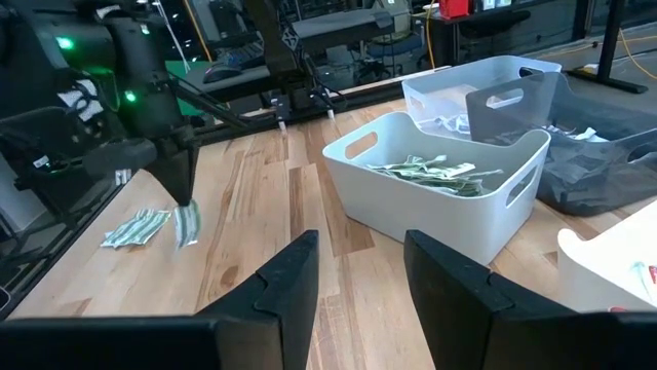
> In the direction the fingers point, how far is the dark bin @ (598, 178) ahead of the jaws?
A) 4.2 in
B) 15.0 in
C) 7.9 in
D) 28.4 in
C)
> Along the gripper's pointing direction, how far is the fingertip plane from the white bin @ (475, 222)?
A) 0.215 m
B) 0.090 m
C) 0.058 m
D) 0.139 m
D)
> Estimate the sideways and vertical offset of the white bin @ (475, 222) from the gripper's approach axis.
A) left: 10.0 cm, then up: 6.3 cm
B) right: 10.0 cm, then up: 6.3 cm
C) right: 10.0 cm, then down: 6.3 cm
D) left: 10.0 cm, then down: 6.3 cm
C)
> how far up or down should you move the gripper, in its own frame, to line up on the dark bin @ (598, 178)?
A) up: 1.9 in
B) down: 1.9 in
B)
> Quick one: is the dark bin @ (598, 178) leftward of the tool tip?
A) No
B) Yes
A)
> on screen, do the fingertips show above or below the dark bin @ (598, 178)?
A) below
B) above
A)
